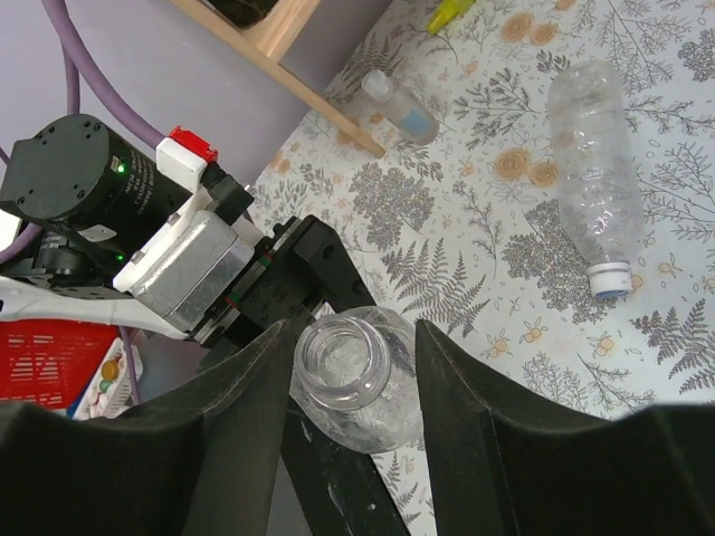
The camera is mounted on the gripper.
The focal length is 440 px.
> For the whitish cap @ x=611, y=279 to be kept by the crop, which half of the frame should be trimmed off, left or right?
Left
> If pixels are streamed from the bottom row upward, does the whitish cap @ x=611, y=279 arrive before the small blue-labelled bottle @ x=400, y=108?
Yes
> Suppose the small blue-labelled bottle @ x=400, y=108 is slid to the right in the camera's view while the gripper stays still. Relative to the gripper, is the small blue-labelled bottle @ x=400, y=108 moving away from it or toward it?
Away from it
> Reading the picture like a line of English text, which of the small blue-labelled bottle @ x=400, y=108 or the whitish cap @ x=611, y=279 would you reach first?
The small blue-labelled bottle
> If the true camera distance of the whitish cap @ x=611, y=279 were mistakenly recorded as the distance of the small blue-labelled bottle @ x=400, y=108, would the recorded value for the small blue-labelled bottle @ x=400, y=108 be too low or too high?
Too low
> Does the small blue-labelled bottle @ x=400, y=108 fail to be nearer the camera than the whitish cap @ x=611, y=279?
Yes
